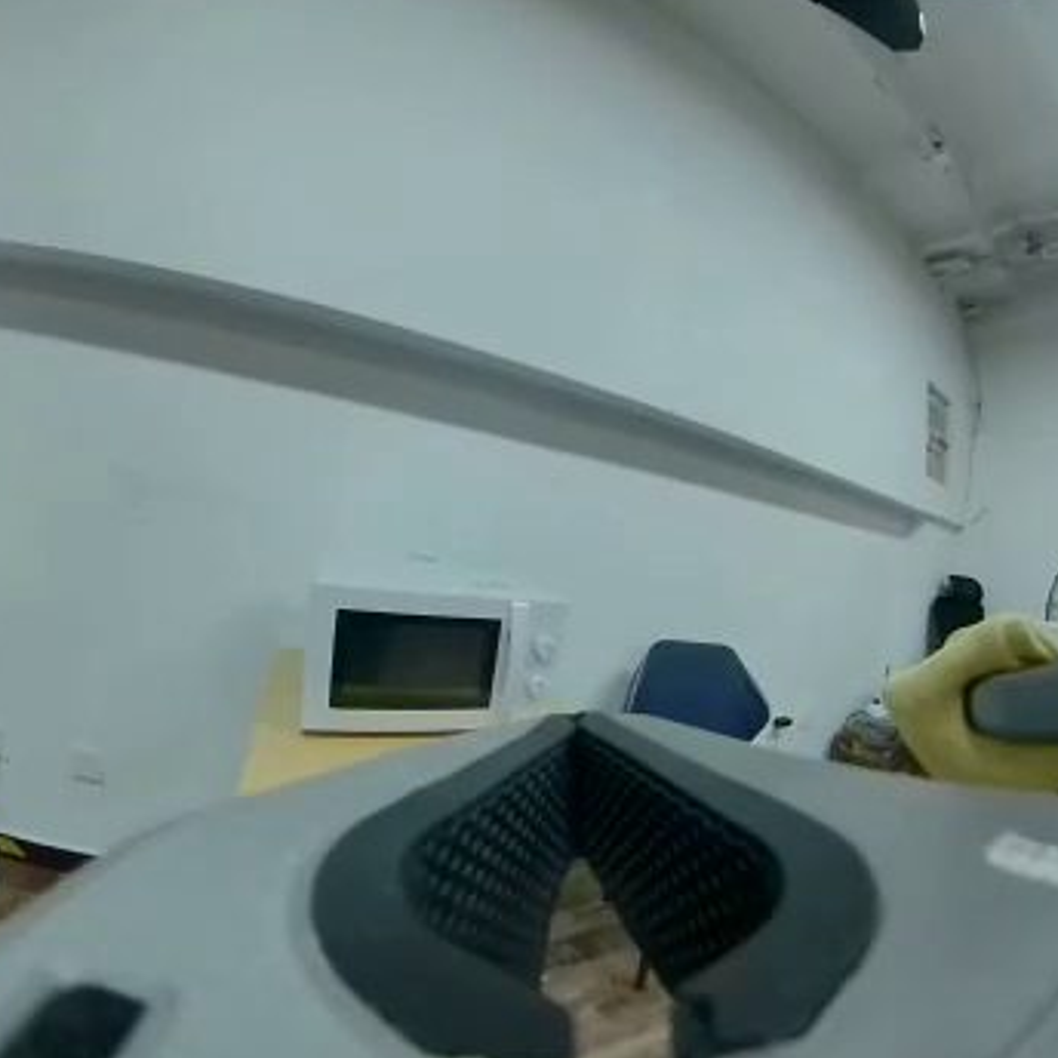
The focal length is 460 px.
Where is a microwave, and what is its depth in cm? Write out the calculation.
Pixel: (410, 647)
Opposite edges: (302, 645), (561, 645)
Size in the image = 561 - 302 = 259 px
Physical size ~ 40.7 cm
Depth = focal length * physical size / size in the image = 460 * 40.7 / 259 = 72.3 cm
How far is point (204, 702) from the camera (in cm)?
91.0
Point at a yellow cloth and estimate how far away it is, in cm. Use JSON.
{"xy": [930, 696], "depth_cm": 14.6}
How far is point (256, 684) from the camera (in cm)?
96.6
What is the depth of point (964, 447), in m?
2.466
